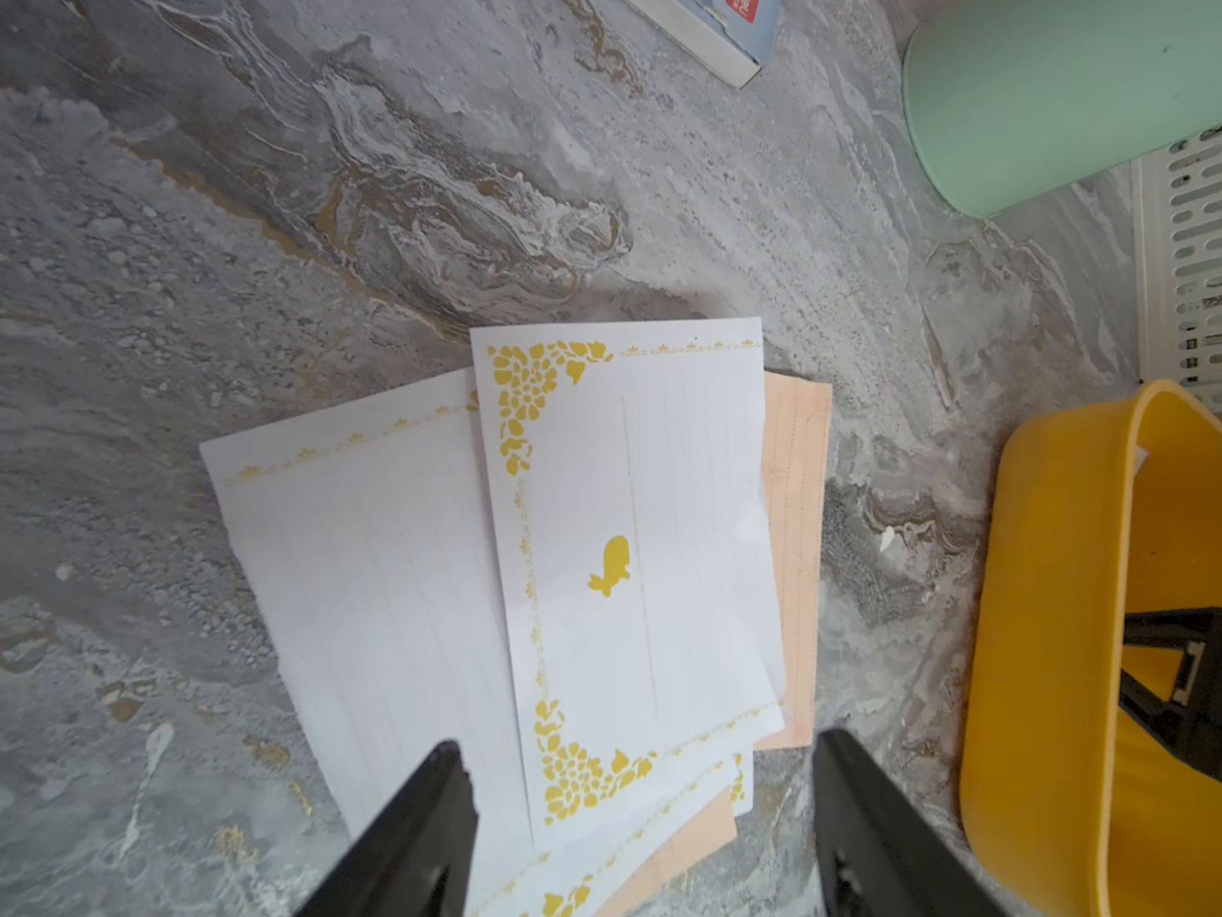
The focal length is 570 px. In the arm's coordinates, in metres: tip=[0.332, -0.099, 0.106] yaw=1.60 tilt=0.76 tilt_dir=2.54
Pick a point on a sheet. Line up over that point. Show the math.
Sheet: at (620, 411)
Going straight down, the gripper lands at: (506, 650)
Error right in the image ≈ 0.034 m
Error up in the image ≈ 0.068 m
Image right, in the arm's axes = (cos(yaw), sin(yaw)) = (cos(1.60), sin(1.60)) = (-0.029, 1.000)
Image up, in the arm's axes = (-sin(yaw), cos(yaw)) = (-1.000, -0.029)
Move = error right × image right + error up × image up = 0.034 × (-0.029, 1.000) + 0.068 × (-1.000, -0.029) = (-0.069, 0.032) m
Target = tip + move = (0.332, -0.099) + (-0.069, 0.032) = (0.263, -0.067) m
Distance to move = √((-0.069)² + 0.032²) = 0.076 m
Lined up before moving (within 0.02 m)? 0.076 ≥ 0.02, so no
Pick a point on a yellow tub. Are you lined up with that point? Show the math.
Yellow tub: at (1058, 787)
Going straight down, the gripper lands at: (506, 650)
Error right in the image ≈ 0.203 m
Error up in the image ≈ -0.063 m
Image right, in the arm's axes = (cos(yaw), sin(yaw)) = (cos(1.60), sin(1.60)) = (-0.029, 1.000)
Image up, in the arm's axes = (-sin(yaw), cos(yaw)) = (-1.000, -0.029)
Move = error right × image right + error up × image up = 0.203 × (-0.029, 1.000) + (-0.063) × (-1.000, -0.029) = (0.057, 0.205) m
Target = tip + move = (0.332, -0.099) + (0.057, 0.205) = (0.389, 0.106) m
Distance to move = √(0.057² + 0.205²) = 0.213 m
Lined up (within 0.02 m)? 0.213 ≥ 0.02, so no
